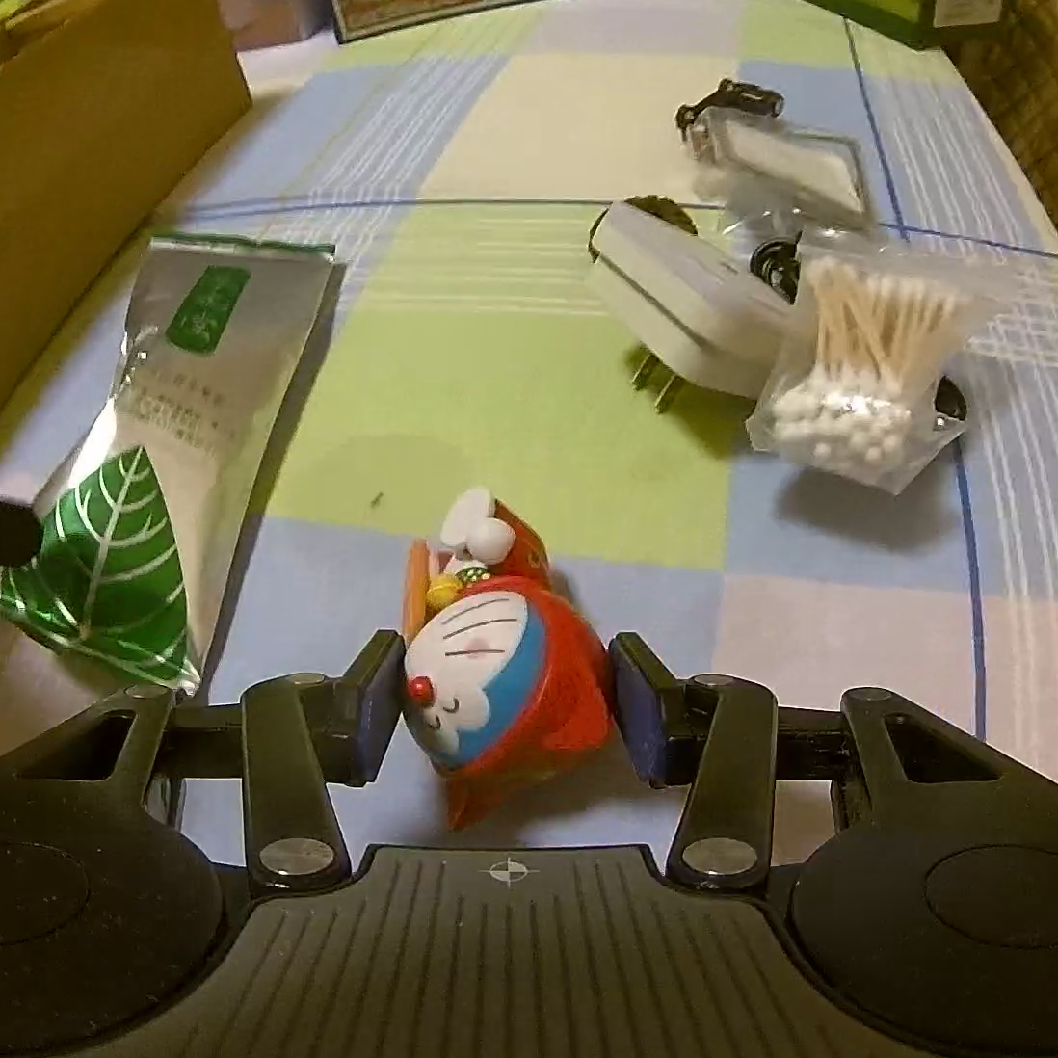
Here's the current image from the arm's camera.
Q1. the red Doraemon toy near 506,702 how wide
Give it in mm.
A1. 32 mm.

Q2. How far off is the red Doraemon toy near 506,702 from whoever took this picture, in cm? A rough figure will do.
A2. 11 cm.

